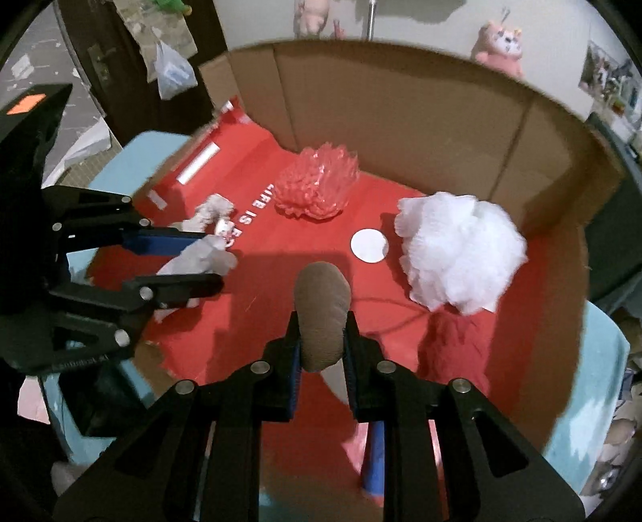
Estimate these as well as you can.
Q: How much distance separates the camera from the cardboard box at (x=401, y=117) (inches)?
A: ~6.6 in
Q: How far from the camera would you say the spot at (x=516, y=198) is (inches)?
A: ~6.0 in
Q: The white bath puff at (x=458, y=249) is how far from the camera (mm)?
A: ~130 mm
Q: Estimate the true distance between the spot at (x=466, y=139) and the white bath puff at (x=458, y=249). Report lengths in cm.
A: ~9.1 cm
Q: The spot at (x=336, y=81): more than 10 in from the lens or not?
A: no
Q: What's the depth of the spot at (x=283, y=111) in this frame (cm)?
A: ~22.6 cm
